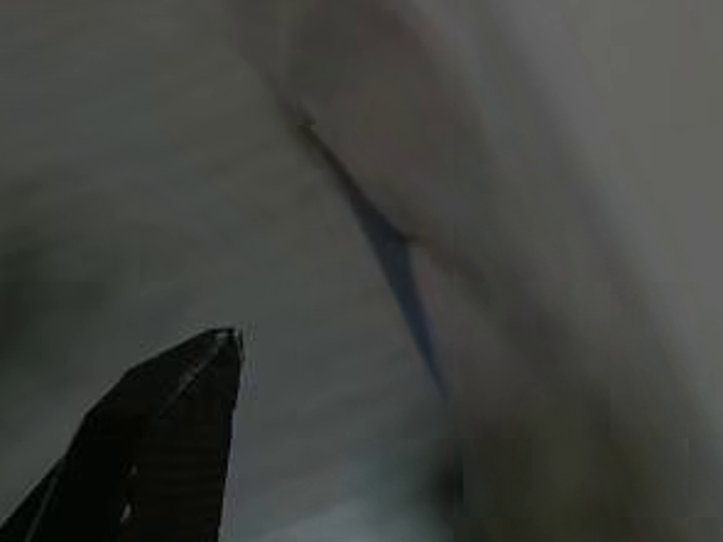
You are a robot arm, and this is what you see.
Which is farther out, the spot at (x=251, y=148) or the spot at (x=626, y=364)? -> The spot at (x=251, y=148).
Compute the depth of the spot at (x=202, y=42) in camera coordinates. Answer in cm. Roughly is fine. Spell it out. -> Eighty-five centimetres.
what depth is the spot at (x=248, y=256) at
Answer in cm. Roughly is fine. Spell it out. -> Eighty-two centimetres.
